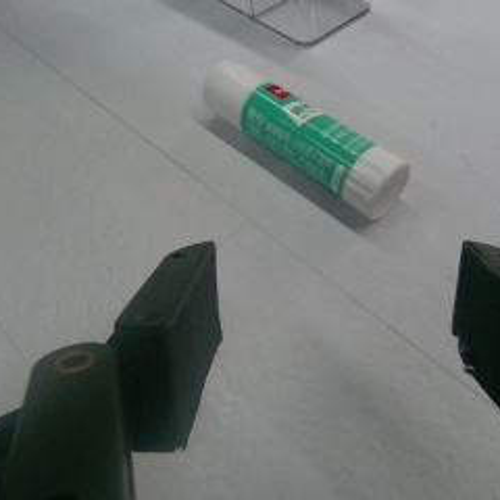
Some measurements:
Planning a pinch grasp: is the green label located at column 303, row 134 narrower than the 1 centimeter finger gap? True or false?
false

